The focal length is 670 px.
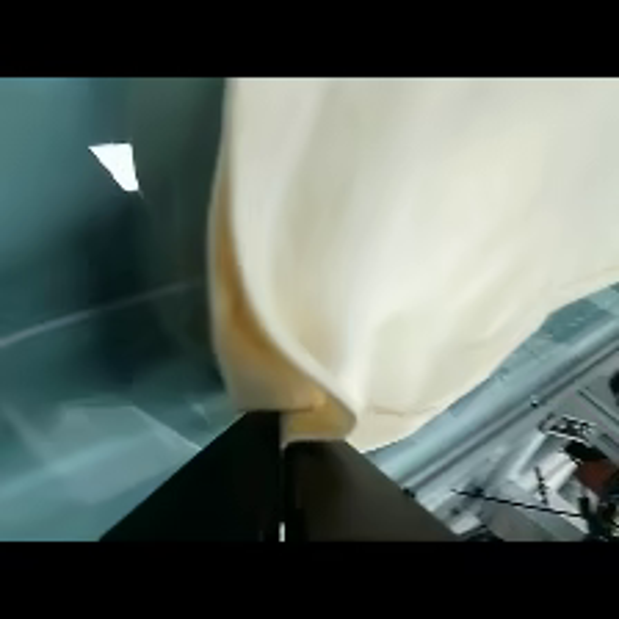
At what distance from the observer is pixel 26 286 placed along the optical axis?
108mm

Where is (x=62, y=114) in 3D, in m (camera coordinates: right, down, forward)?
(-0.032, -0.029, 0.093)

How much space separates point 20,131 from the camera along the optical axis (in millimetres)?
91

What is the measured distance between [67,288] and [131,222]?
0.016 m

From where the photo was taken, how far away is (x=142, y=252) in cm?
11.7

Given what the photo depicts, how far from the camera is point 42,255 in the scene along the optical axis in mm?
106

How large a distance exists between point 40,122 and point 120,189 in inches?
0.69

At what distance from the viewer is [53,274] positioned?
110 mm

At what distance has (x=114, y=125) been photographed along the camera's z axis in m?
0.099

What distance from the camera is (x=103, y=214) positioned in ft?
0.353

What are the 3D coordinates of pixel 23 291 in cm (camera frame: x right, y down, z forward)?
(-4.3, -0.5, 10.8)

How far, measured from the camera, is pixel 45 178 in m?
0.098

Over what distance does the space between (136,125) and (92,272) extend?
2.7cm

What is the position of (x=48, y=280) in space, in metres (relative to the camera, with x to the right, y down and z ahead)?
(-0.040, -0.007, 0.110)

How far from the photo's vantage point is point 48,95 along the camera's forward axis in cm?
9.0
